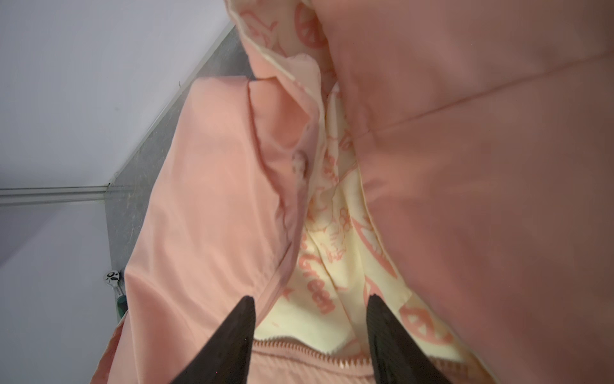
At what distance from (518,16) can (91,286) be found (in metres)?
0.850

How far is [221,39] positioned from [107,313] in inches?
27.46

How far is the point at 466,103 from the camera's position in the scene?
106mm

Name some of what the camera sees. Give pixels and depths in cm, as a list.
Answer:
- ratchet [113,277]: 49.2 cm

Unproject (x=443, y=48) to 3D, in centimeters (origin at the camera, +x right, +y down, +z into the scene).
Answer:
(6.6, -6.3, 10.6)

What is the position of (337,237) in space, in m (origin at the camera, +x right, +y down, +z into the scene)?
(0.018, 0.032, 0.139)

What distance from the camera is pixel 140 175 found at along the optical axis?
40.5 centimetres

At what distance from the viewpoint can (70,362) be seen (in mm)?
490

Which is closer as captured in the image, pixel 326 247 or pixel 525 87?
pixel 525 87

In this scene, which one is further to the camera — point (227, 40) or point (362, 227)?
point (227, 40)

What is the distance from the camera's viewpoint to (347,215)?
14.2 centimetres

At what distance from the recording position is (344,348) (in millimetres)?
133

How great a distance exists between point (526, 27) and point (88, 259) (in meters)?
0.851

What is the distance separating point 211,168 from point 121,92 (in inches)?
11.68

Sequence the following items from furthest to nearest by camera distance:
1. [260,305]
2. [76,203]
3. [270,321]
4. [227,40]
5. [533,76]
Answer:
[76,203] > [227,40] > [270,321] > [260,305] > [533,76]

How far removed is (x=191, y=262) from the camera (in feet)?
0.543

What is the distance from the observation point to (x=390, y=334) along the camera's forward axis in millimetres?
69

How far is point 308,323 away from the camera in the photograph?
140 millimetres
